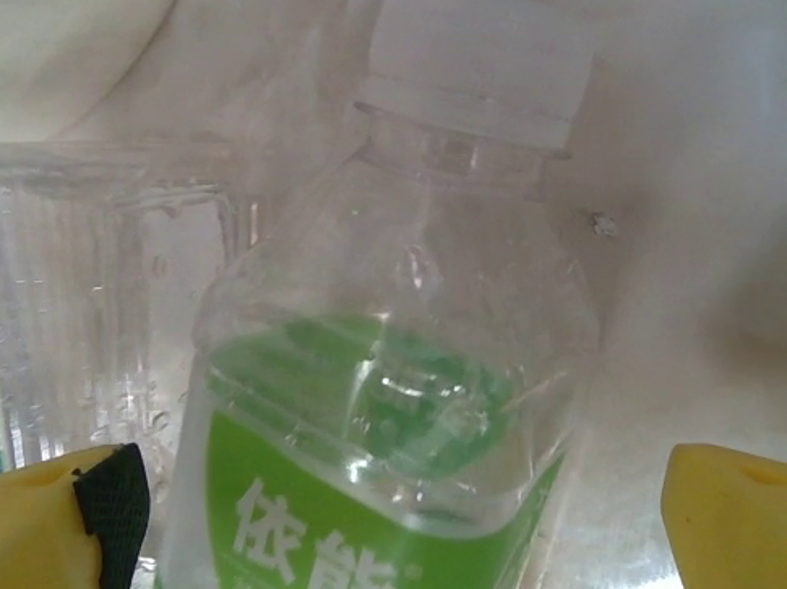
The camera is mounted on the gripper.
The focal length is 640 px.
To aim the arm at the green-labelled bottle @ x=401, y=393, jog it 1 mm left and 18 mm up.
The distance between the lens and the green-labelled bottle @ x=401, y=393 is 83 mm.
